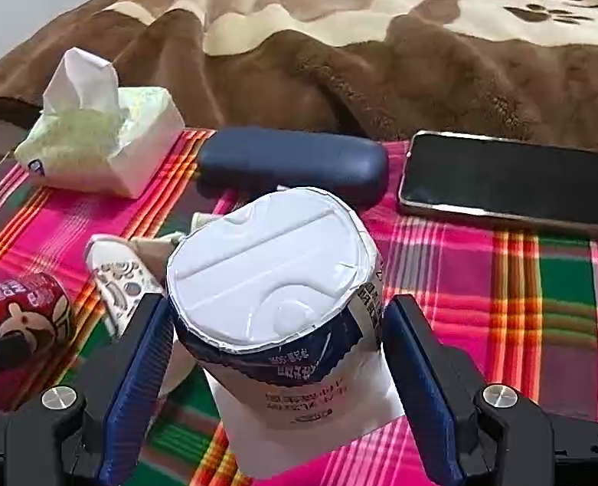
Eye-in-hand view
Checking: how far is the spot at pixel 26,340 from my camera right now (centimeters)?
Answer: Looks like 23.4 centimeters.
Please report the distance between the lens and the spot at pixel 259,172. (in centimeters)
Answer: It's about 33.3 centimeters away.
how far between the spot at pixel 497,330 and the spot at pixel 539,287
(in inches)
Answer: I get 1.5 inches.
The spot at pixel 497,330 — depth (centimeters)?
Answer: Around 24.1 centimeters.
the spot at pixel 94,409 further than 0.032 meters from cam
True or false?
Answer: true
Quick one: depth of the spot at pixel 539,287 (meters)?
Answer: Depth: 0.249 meters.
